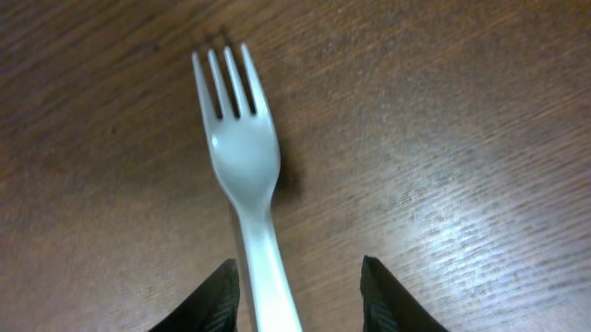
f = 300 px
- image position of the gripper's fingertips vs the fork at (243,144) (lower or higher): lower
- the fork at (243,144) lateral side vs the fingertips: left
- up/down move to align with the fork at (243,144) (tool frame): up by 3.2 cm
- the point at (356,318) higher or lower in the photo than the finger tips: lower
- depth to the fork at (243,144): 11.2 cm
